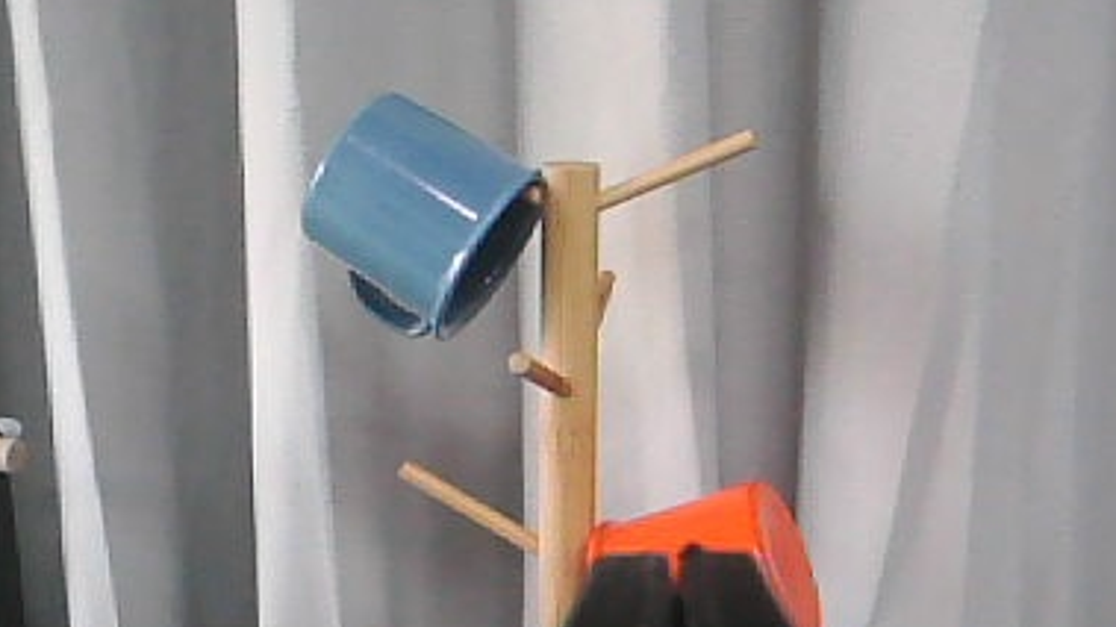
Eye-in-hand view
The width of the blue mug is 8.2 cm.
